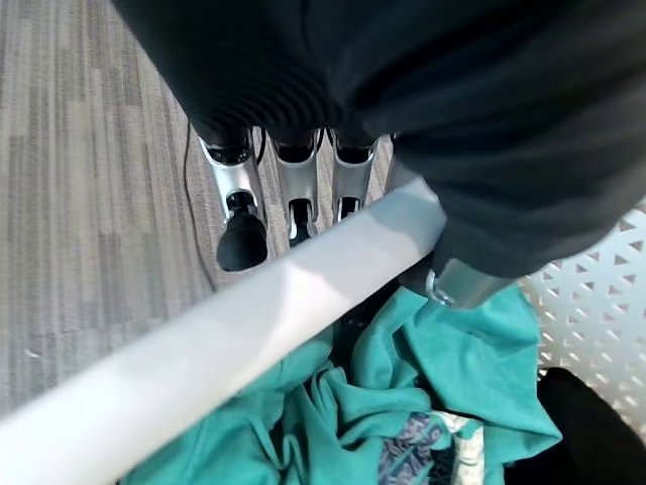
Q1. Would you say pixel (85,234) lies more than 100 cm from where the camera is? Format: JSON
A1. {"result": false}

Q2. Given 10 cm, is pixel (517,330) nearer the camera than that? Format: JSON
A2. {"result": false}

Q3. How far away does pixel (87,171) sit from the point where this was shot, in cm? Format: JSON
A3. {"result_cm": 64.5}

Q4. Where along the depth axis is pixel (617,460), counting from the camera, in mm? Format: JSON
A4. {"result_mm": 161}

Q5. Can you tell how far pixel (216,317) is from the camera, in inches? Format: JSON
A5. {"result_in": 3.5}

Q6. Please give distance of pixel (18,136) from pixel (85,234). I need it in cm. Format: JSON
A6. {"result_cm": 23.9}

